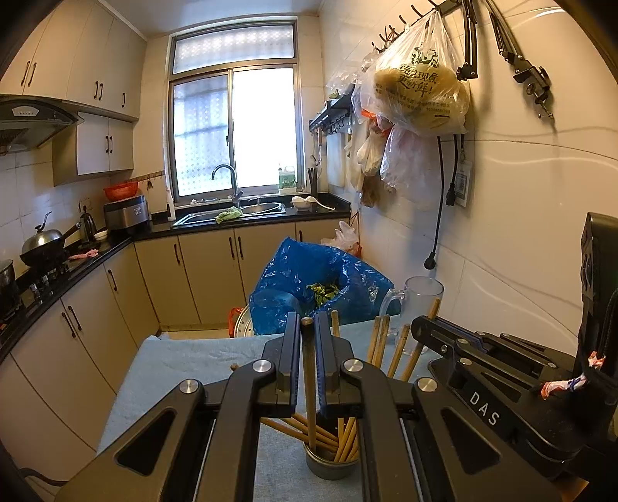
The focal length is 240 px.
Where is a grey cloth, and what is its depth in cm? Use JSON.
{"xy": [162, 363], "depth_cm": 40.6}
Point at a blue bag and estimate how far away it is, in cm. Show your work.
Location: (299, 265)
Endpoints: (255, 289), (379, 272)
Apparent size = sqrt((379 - 255)**2 + (289 - 272)**2) = 125 px
True size ~ 40.6 cm
Depth = focal length * true size / apparent size = 240 * 40.6 / 125 = 78.0 cm
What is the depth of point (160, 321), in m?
1.484
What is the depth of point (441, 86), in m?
0.340
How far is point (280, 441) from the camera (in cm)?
27.5
